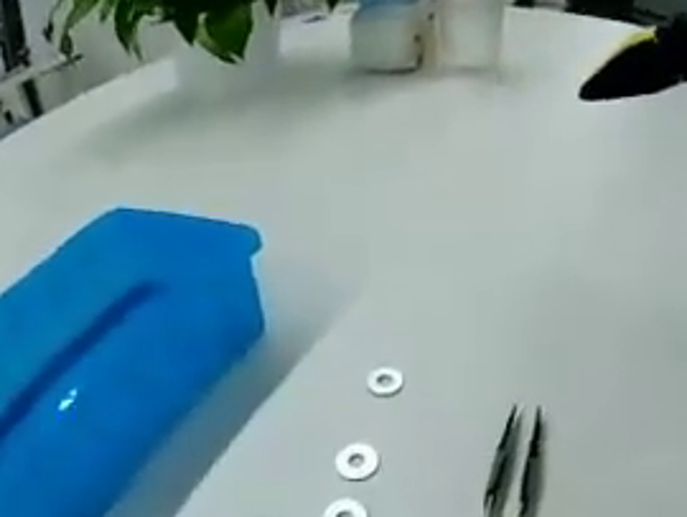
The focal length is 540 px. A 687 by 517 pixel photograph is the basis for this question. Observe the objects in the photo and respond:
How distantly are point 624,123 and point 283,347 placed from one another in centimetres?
43.9

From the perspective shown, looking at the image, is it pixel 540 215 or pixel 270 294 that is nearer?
pixel 270 294

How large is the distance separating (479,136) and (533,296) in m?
0.24

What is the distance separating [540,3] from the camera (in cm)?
526.8

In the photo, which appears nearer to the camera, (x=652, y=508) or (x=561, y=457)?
(x=652, y=508)

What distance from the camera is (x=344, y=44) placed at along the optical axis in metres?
0.92

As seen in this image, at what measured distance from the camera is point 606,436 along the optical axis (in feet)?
0.60

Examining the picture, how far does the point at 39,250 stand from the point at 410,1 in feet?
1.69

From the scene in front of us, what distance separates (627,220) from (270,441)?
0.876 ft

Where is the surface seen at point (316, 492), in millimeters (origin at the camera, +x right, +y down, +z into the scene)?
(-11, 84, 182)

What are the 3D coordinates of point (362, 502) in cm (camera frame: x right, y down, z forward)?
(0.5, 8.6, 17.6)

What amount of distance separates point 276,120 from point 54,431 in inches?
17.60

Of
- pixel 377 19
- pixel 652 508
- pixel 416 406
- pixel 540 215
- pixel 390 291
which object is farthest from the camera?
pixel 377 19

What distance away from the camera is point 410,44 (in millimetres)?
665

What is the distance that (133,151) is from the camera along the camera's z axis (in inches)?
22.25

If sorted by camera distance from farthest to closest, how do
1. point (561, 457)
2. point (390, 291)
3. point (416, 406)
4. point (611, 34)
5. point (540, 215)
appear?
1. point (611, 34)
2. point (540, 215)
3. point (390, 291)
4. point (416, 406)
5. point (561, 457)

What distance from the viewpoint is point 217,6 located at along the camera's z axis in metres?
0.56

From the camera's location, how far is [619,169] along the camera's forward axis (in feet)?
1.29

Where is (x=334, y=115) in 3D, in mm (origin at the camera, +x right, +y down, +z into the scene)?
(-13, -149, 547)

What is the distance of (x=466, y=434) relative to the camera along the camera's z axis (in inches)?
7.69

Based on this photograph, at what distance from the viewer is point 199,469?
0.649ft

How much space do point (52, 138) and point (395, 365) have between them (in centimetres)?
74.4

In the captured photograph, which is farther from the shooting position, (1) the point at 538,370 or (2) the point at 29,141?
(2) the point at 29,141
